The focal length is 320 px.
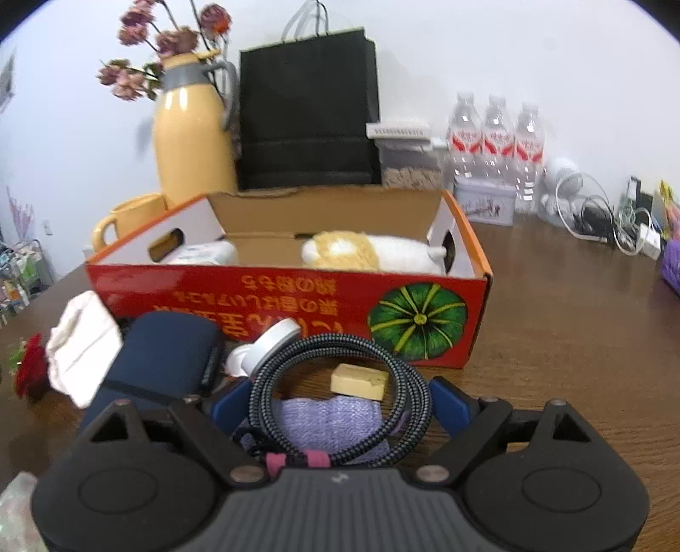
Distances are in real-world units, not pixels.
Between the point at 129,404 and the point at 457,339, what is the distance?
0.575 feet

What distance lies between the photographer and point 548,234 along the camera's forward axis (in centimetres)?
44.4

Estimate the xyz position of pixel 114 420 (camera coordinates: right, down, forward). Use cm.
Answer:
(-6.6, 3.3, 7.0)

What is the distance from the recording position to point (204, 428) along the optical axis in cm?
7.3

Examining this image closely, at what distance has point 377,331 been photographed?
195mm

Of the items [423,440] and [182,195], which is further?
[182,195]

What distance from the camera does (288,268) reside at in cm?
18.0

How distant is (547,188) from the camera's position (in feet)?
1.61

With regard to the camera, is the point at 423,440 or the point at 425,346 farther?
the point at 425,346

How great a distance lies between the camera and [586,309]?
0.835 ft

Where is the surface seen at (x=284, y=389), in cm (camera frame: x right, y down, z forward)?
(-3.6, 5.3, 19.5)

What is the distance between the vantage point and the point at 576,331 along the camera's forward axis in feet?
0.75

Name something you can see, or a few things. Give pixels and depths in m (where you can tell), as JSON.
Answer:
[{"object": "purple cloth", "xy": [332, 421], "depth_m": 0.161}, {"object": "red cardboard box", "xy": [298, 297], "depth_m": 0.191}, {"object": "plush toy", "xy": [366, 253], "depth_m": 0.236}, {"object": "tin", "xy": [485, 204], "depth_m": 0.458}, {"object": "white lid", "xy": [274, 342], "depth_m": 0.149}, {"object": "coiled braided cable", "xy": [408, 374]}]

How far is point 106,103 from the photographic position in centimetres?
64.1

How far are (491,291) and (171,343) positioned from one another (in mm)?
280

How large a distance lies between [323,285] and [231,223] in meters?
0.30

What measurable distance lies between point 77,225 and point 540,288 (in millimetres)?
1525
